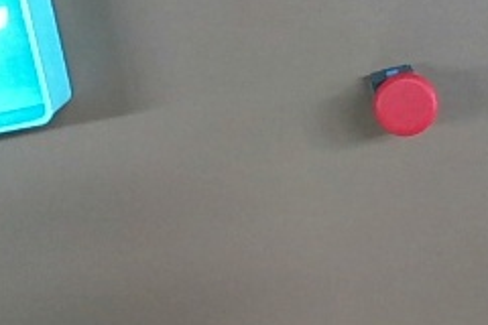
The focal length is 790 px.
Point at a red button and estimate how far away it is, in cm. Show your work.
Location: (407, 96)
Edges: (375, 104), (438, 104)
Apparent size = 438 - 375 = 63 px
Physical size ~ 3.8 cm
Distance = focal length * physical size / apparent size = 790 * 3.8 / 63 = 47.7 cm
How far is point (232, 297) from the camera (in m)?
0.579
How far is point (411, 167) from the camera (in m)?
0.562
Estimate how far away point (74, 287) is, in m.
0.582
